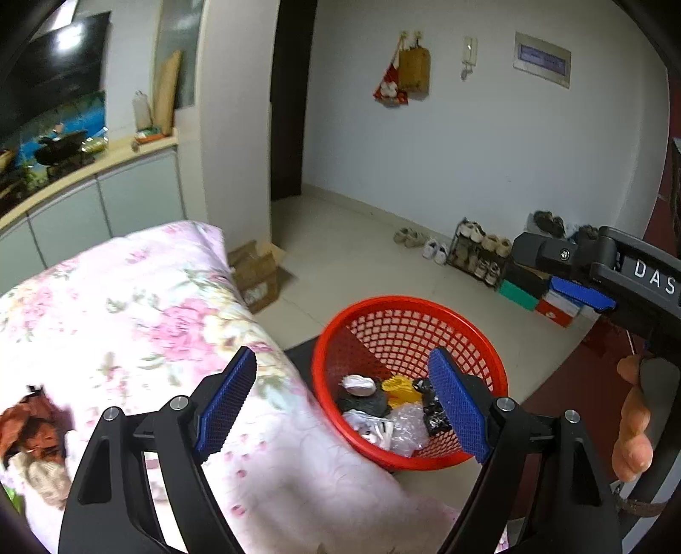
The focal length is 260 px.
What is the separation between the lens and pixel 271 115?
5.769 feet

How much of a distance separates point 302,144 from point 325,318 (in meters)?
1.76

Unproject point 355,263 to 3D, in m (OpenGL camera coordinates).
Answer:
(0.091, 0.115, -1.567)

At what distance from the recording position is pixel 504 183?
1363mm

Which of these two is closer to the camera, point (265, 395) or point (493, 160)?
point (265, 395)

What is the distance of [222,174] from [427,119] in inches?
54.82

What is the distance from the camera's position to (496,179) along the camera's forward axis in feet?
4.55

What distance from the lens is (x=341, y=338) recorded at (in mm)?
285

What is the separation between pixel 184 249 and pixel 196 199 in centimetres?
75.2

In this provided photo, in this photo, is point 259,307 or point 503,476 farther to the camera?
point 259,307

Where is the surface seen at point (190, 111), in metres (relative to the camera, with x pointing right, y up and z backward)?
(-0.547, 0.629, -0.692)

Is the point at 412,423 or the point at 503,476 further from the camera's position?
the point at 412,423

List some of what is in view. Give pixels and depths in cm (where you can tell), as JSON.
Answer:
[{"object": "pink floral cloth", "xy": [149, 319], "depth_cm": 22.0}, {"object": "cardboard box", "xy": [259, 272], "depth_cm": 107.5}, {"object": "black bag", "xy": [434, 409], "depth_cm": 26.6}, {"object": "shoe rack", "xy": [476, 251], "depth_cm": 149.6}, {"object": "red mesh basket", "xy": [408, 300]}, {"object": "white wad", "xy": [359, 383], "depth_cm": 31.1}]

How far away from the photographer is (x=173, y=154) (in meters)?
0.87

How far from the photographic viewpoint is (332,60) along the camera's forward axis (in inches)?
62.18

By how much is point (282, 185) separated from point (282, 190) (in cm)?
5.4

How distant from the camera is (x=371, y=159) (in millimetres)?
1902

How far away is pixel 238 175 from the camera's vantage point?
3.076 ft
